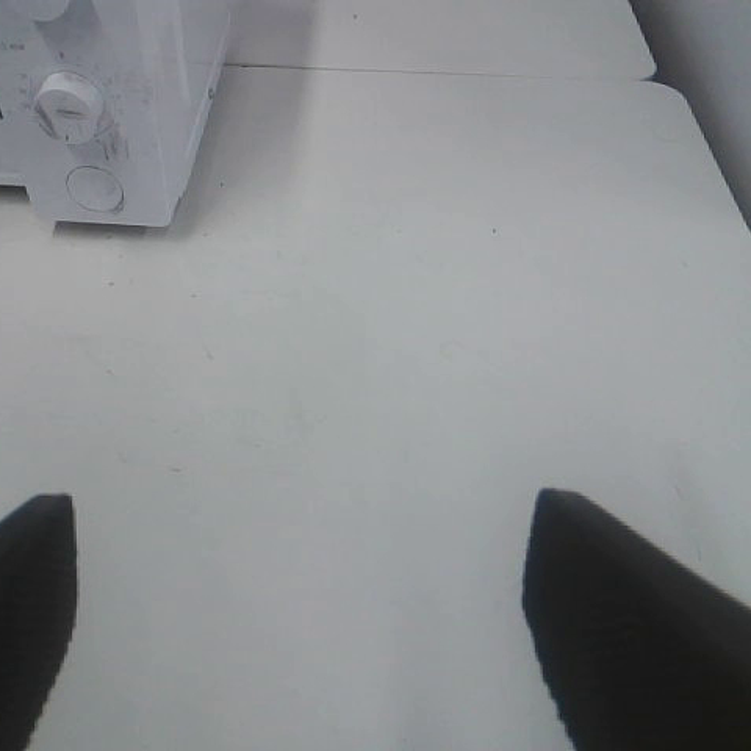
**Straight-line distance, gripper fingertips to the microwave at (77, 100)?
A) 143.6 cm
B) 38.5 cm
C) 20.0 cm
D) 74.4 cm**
B) 38.5 cm

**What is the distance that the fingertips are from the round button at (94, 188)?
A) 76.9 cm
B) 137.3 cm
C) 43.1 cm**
C) 43.1 cm

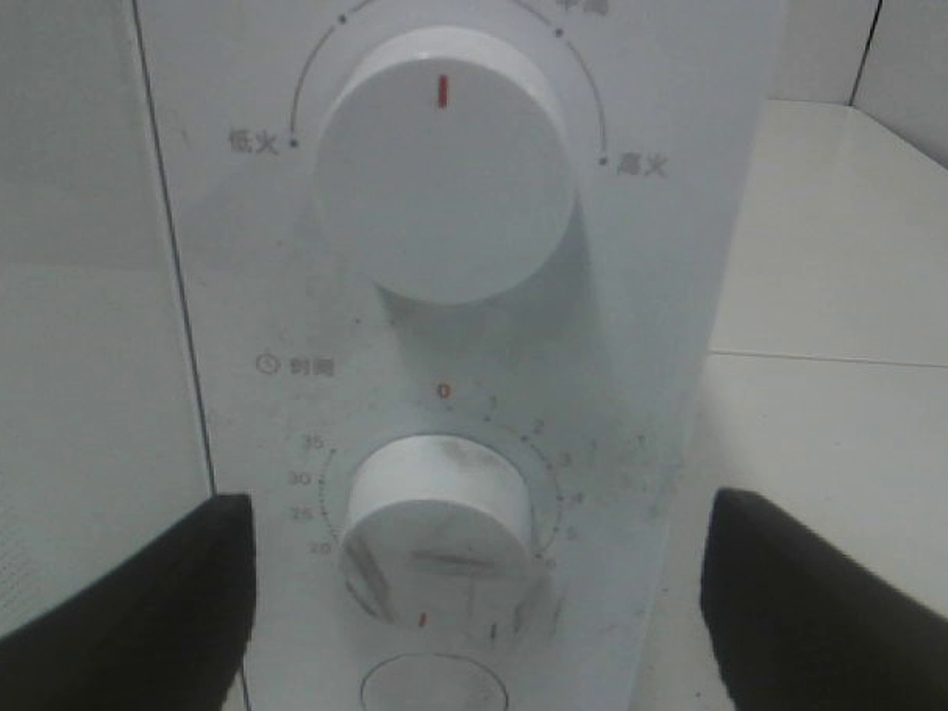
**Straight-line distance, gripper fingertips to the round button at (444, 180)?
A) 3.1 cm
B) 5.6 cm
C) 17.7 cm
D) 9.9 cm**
B) 5.6 cm

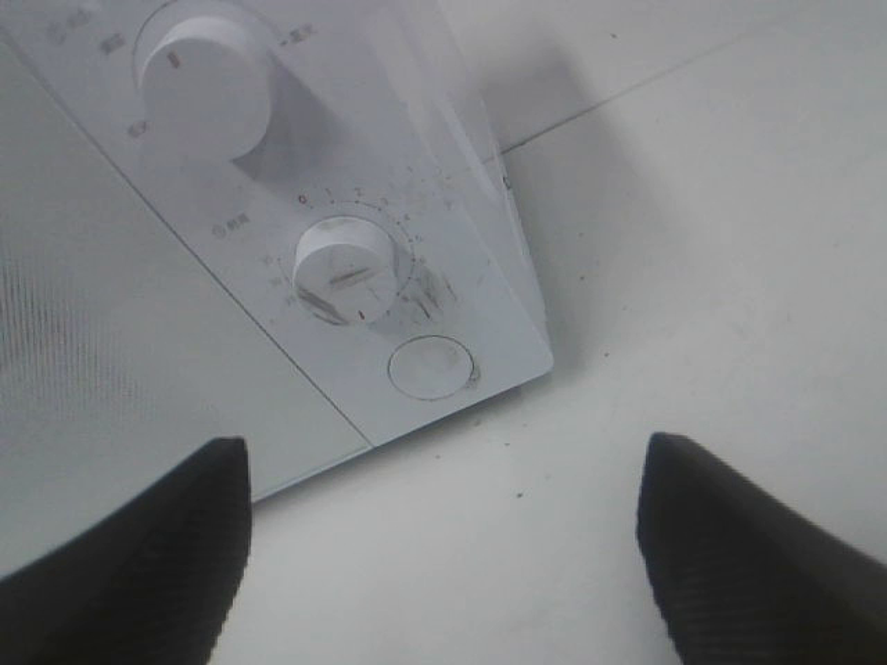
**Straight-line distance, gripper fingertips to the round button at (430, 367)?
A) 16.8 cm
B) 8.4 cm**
A) 16.8 cm

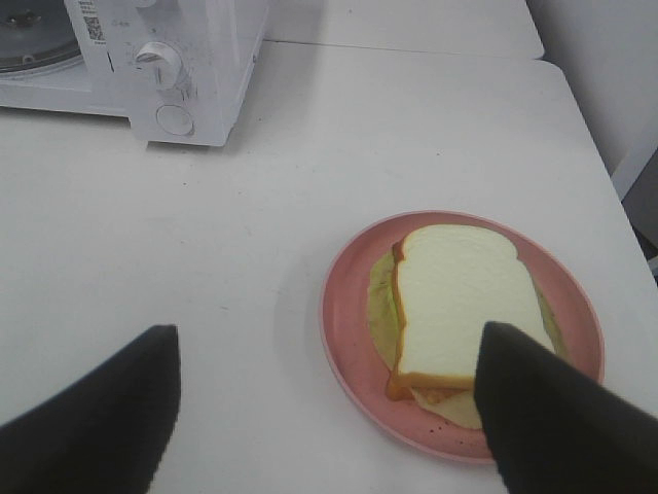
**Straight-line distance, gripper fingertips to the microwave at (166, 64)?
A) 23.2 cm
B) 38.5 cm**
B) 38.5 cm

